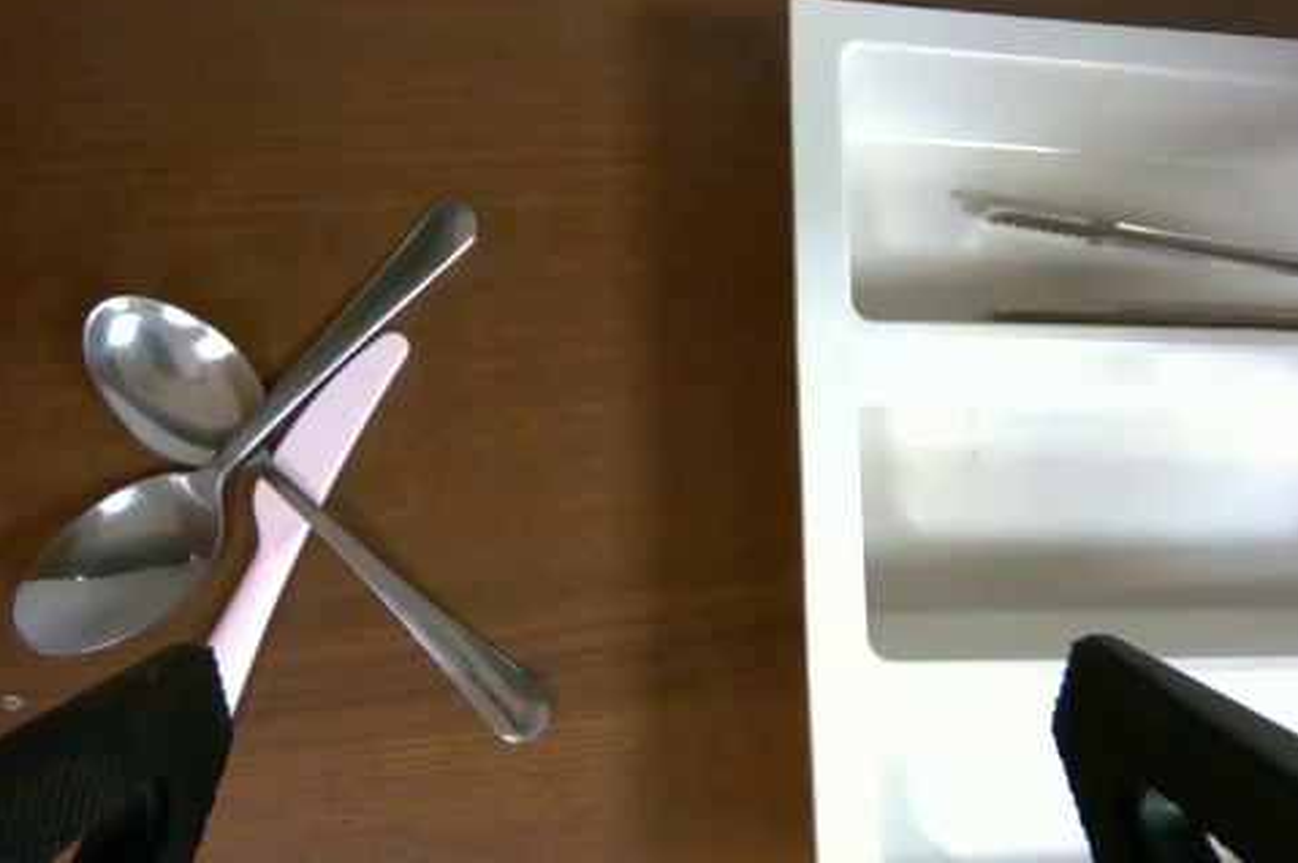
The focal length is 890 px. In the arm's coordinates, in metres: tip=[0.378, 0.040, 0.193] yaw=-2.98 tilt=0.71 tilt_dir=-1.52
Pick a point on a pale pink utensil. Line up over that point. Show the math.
Pale pink utensil: pixel (316, 443)
Going straight down, the gripper lands at: (588, 629)
Offset right in the image ≈ -0.092 m
Offset up in the image ≈ 0.060 m
Image right, in the arm's axes = (cos(yaw), sin(yaw)) = (cos(-2.98), sin(-2.98)) = (-0.987, -0.161)
Image up, in the arm's axes = (-sin(yaw), cos(yaw)) = (0.161, -0.987)
Move = offset right * image right + offset up * image up = -0.092 * (-0.987, -0.161) + 0.060 * (0.161, -0.987) = (0.100, -0.044) m
New position = tip + move = (0.378, 0.040) + (0.100, -0.044) = (0.478, -0.004) m
Length of the move = sqrt(0.100^2 + (-0.044)^2) = 0.109 m
Lined up to begin with (within 0.02 m)? 0.109 >= 0.02, so no
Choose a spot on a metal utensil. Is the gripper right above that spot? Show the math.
Metal utensil: pixel (118, 568)
Going straight down, the gripper lands at: (588, 629)
Offset right in the image ≈ -0.143 m
Offset up in the image ≈ 0.017 m
Image right, in the arm's axes = (cos(yaw), sin(yaw)) = (cos(-2.98), sin(-2.98)) = (-0.987, -0.161)
Image up, in the arm's axes = (-sin(yaw), cos(yaw)) = (0.161, -0.987)
Move = offset right * image right + offset up * image up = -0.143 * (-0.987, -0.161) + 0.017 * (0.161, -0.987) = (0.144, 0.006) m
New position = tip + move = (0.378, 0.040) + (0.144, 0.006) = (0.522, 0.046) m
Length of the move = sqrt(0.144^2 + 0.006^2) = 0.144 m
Lined up (within 0.02 m)? 0.144 >= 0.02, so no
